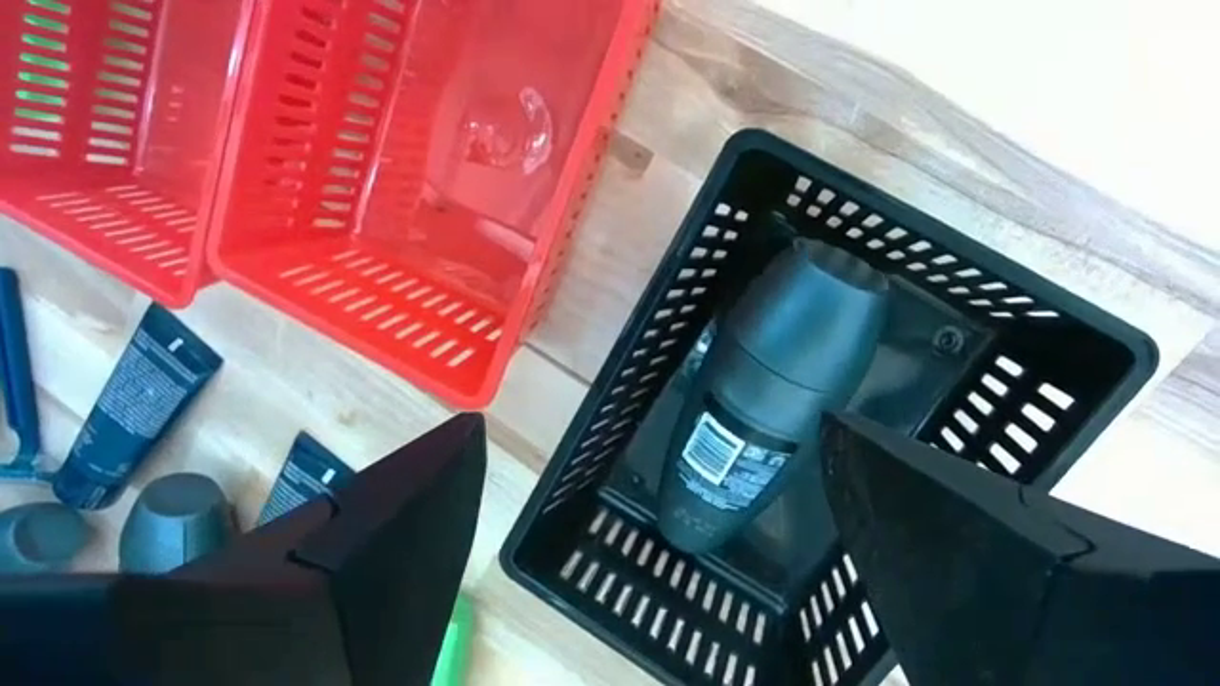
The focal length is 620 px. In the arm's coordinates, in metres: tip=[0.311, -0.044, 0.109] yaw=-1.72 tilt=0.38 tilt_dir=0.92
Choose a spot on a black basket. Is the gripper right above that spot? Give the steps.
Black basket: at (713, 625)
Where the gripper would land: (730, 359)
Error right in the picture ≈ -0.005 m
Error up in the picture ≈ -0.097 m
Picture right, in the arm's axes = (cos(yaw), sin(yaw)) = (cos(-1.72), sin(-1.72)) = (-0.149, -0.989)
Picture up, in the arm's axes = (-sin(yaw), cos(yaw)) = (0.989, -0.149)
Move = error right × picture right + error up × picture up = -0.005 × (-0.149, -0.989) + (-0.097) × (0.989, -0.149) = (-0.095, 0.019) m
Target = tip + move = (0.311, -0.044) + (-0.095, 0.019) = (0.216, -0.025) m
Length of the move = √((-0.095)² + 0.019²) = 0.097 m
Lined up (within 0.02 m)? 0.097 ≥ 0.02, so no
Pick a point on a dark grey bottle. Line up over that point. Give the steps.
Dark grey bottle: at (793, 343)
Where the gripper would land: (730, 359)
Error right in the picture ≈ 0.017 m
Error up in the picture ≈ 0.007 m
Picture right, in the arm's axes = (cos(yaw), sin(yaw)) = (cos(-1.72), sin(-1.72)) = (-0.149, -0.989)
Picture up, in the arm's axes = (-sin(yaw), cos(yaw)) = (0.989, -0.149)
Move = error right × picture right + error up × picture up = 0.017 × (-0.149, -0.989) + 0.007 × (0.989, -0.149) = (0.004, -0.018) m
Target = tip + move = (0.311, -0.044) + (0.004, -0.018) = (0.315, -0.062) m
Length of the move = √(0.004² + (-0.018)²) = 0.018 m
Lined up before the move (within 0.02 m)? 0.018 < 0.02, so yes
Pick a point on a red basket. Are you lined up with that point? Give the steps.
Red basket: at (426, 115)
Where the gripper would land: (730, 359)
Error right in the picture ≈ -0.122 m
Error up in the picture ≈ 0.080 m
Picture right, in the arm's axes = (cos(yaw), sin(yaw)) = (cos(-1.72), sin(-1.72)) = (-0.149, -0.989)
Picture up, in the arm's axes = (-sin(yaw), cos(yaw)) = (0.989, -0.149)
Move = error right × picture right + error up × picture up = -0.122 × (-0.149, -0.989) + 0.080 × (0.989, -0.149) = (0.097, 0.109) m
Target = tip + move = (0.311, -0.044) + (0.097, 0.109) = (0.408, 0.065) m
Length of the move = √(0.097² + 0.109²) = 0.146 m
Lined up (within 0.02 m)? 0.146 ≥ 0.02, so no
